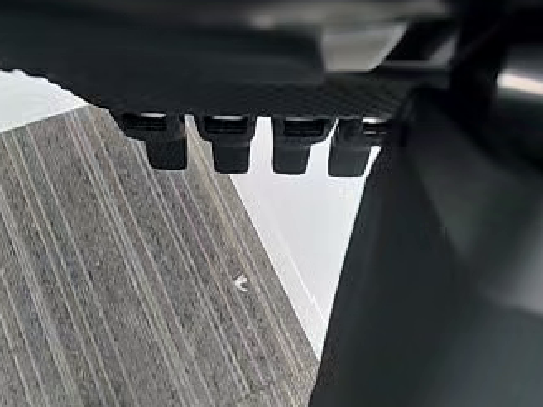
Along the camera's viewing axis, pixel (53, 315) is 579 mm out.
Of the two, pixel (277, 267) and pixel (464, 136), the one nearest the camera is pixel (464, 136).
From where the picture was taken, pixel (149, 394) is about 564 mm away.
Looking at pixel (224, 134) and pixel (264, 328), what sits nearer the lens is pixel (224, 134).
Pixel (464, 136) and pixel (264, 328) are 577 mm apart.
